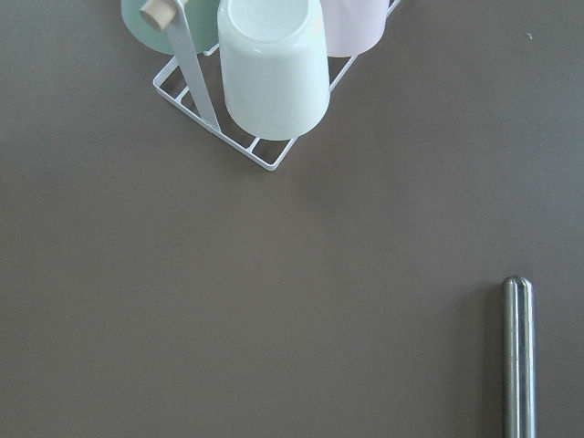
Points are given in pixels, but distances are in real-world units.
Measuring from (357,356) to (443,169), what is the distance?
184 millimetres

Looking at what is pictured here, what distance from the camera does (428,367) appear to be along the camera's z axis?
35.7 centimetres

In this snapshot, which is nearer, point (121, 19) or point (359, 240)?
point (359, 240)

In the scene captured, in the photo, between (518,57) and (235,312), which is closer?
(235,312)

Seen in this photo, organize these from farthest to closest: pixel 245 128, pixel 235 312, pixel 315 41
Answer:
pixel 235 312
pixel 245 128
pixel 315 41

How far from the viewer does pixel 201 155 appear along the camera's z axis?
0.380 meters

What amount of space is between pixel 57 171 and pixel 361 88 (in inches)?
11.20

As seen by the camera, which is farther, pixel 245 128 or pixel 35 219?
pixel 35 219

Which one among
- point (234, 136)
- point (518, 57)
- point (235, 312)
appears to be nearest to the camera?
point (235, 312)

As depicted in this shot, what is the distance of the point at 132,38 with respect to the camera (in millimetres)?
396

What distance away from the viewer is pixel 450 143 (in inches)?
15.42

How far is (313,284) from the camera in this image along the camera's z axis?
1.197ft

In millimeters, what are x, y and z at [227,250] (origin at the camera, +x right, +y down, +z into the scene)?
(-56, 25, 367)

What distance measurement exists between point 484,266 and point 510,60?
202 millimetres

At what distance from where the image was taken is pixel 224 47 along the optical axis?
0.237 metres

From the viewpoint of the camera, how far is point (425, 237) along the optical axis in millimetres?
376

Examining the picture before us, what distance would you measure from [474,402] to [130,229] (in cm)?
32.6

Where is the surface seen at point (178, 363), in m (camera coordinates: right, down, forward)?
(-0.094, 0.117, 0.349)

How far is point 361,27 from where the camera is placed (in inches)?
11.29

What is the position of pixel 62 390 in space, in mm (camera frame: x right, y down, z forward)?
(-186, 137, 342)

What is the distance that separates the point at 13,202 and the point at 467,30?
44.8cm

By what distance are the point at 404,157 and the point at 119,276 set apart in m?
0.271

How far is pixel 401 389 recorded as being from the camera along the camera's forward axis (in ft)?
1.159
